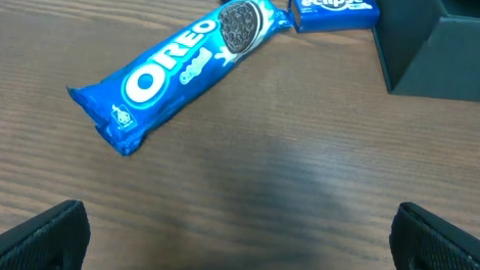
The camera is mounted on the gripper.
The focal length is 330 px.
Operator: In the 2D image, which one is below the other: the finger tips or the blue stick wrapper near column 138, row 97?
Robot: the finger tips
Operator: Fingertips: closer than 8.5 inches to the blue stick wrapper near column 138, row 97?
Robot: yes
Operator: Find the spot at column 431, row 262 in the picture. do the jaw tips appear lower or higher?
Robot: higher
